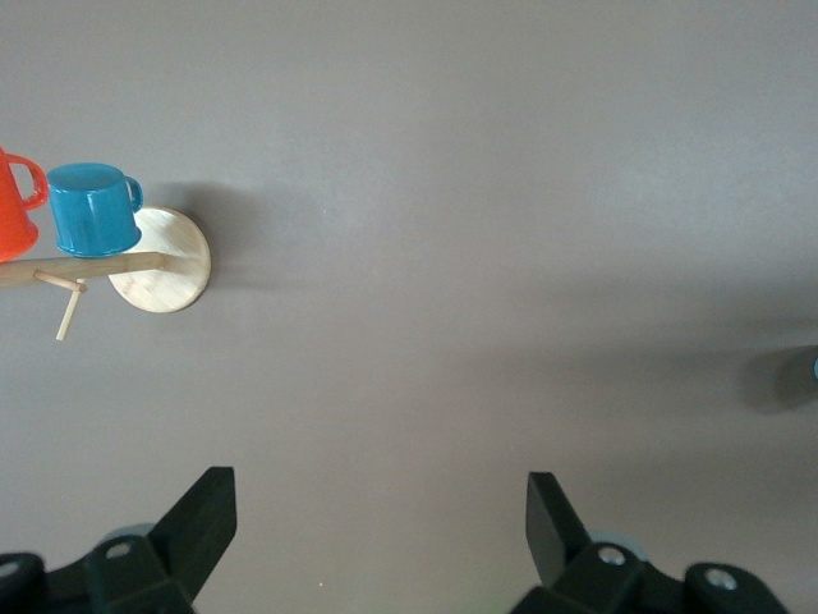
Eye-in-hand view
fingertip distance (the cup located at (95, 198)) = 42.1 cm
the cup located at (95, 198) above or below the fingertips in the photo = above
